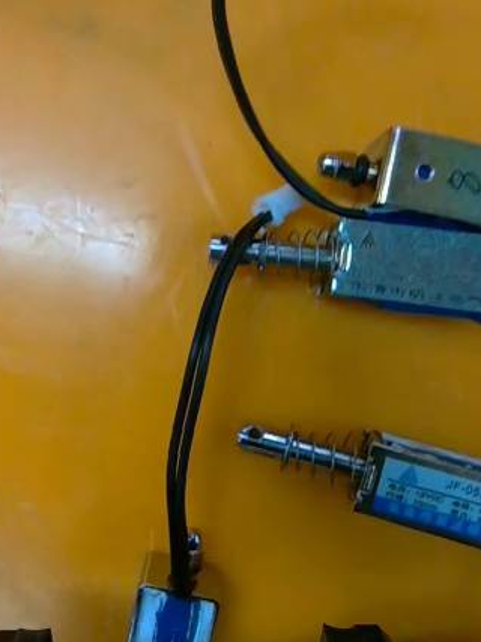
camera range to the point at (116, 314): 0.116 m.
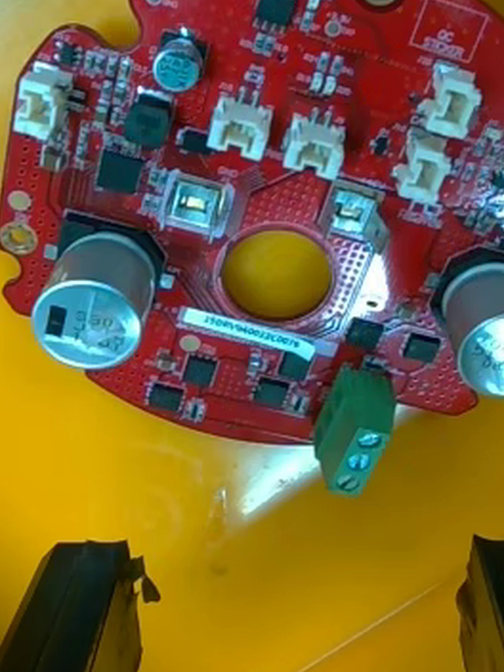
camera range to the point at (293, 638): 0.176 m.
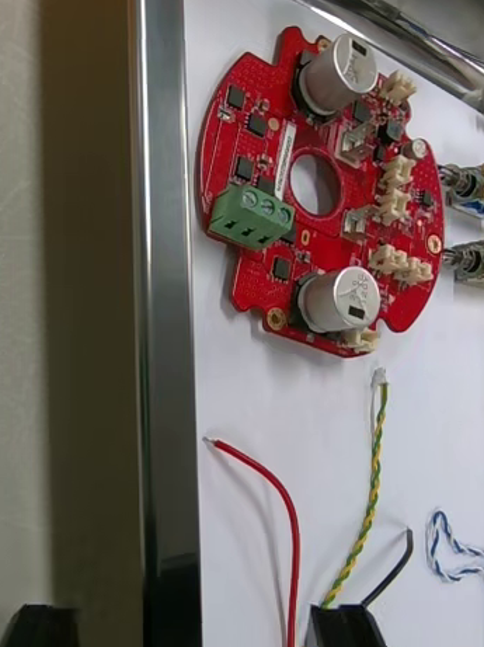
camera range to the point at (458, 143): 0.230 m.
